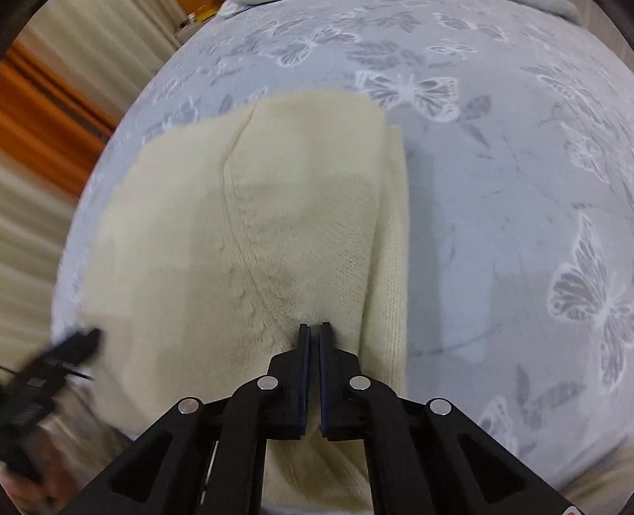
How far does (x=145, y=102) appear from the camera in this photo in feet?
1.453

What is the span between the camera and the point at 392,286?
0.390 feet

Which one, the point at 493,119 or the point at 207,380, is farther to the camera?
the point at 493,119

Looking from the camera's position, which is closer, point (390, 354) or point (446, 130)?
point (390, 354)

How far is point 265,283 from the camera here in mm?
131

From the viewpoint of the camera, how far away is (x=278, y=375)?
0.278 ft

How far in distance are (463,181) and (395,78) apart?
15.1 cm

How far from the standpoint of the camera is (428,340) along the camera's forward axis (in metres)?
0.135

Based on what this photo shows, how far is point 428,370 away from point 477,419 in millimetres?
48

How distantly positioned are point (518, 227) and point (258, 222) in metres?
0.171

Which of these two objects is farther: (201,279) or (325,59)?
(325,59)

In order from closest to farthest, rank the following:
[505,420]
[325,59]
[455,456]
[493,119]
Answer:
1. [455,456]
2. [505,420]
3. [493,119]
4. [325,59]

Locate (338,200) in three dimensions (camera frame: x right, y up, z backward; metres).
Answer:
(0.011, 0.029, -0.132)

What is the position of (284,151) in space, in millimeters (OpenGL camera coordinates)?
(-20, 66, -152)

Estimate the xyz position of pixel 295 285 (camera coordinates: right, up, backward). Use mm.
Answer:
(-11, -14, -127)

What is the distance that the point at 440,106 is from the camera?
18.8cm

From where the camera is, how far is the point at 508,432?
9.7 cm

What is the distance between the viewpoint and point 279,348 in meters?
0.121

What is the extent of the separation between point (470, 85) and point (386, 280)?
241 mm

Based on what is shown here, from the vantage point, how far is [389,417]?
0.059 metres

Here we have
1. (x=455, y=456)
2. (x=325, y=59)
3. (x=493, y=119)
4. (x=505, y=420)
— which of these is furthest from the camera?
(x=325, y=59)

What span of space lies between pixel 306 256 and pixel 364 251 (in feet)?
0.094

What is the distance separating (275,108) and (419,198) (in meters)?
0.122
